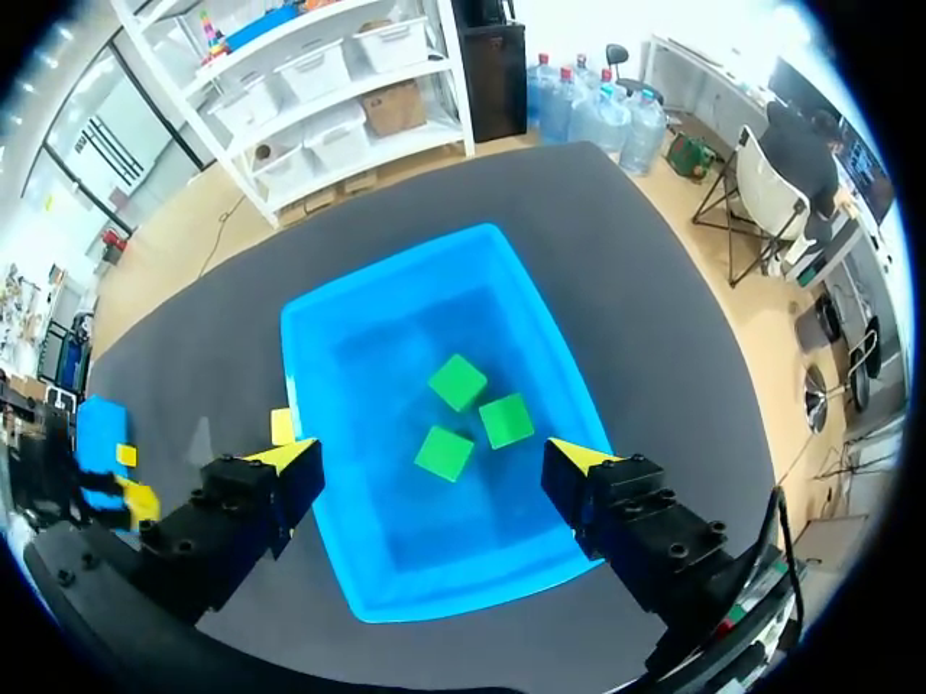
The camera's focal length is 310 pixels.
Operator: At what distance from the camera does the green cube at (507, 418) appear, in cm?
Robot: 18.8 cm
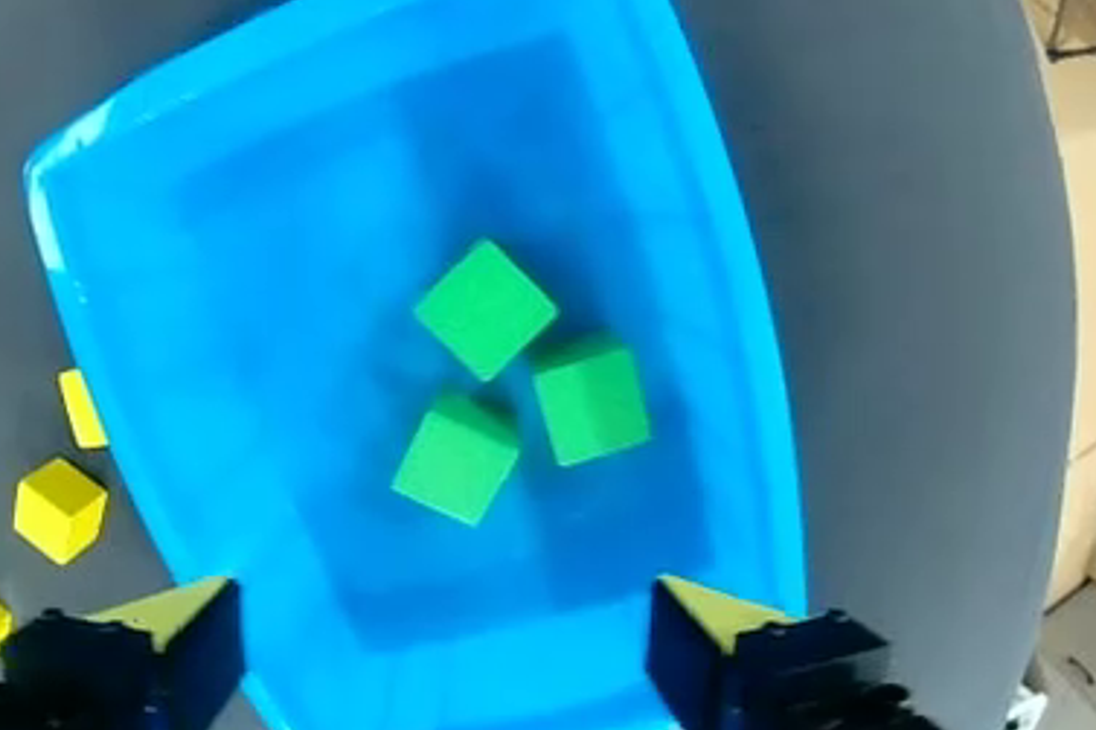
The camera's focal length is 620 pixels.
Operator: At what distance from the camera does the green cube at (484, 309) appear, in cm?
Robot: 16.9 cm
